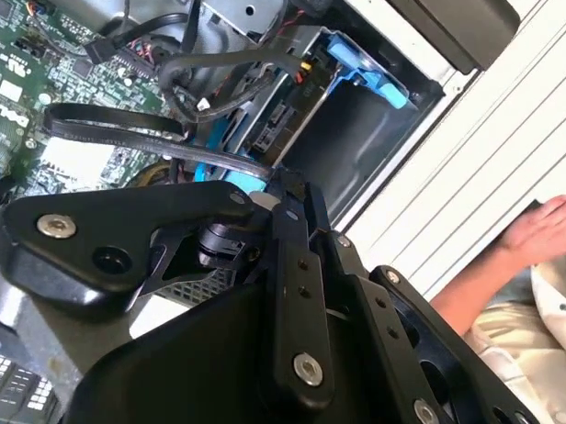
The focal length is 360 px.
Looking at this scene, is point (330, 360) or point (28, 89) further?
point (28, 89)

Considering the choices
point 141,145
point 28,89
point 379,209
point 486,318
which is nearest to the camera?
point 141,145

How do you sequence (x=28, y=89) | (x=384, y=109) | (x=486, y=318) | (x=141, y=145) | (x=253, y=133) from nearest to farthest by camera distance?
1. (x=141, y=145)
2. (x=253, y=133)
3. (x=384, y=109)
4. (x=28, y=89)
5. (x=486, y=318)

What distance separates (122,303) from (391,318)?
2.35 inches

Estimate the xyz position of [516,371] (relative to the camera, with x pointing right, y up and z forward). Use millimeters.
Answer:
(382, -261, 591)

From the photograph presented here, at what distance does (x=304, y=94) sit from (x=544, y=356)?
67.5 cm

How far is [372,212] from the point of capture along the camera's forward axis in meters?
0.406

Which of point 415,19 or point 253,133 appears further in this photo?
point 253,133

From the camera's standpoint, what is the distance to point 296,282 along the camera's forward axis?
0.085 meters

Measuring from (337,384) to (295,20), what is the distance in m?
0.206

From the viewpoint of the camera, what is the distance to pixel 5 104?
0.279 metres

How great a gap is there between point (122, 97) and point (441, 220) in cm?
35.8

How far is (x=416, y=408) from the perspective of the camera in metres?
0.064

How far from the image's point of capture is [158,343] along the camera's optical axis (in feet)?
0.206

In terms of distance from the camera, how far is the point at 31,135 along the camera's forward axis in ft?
0.960

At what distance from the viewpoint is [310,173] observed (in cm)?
26.7

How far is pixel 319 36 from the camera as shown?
0.567 feet

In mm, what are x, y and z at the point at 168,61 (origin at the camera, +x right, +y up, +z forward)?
(-44, 57, 138)

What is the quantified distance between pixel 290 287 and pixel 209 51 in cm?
26.9

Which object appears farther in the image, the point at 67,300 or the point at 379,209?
the point at 379,209

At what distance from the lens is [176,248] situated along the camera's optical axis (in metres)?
0.097

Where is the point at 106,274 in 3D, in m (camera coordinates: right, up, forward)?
(-0.032, -0.011, 0.065)

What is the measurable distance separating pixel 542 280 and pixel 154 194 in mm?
647
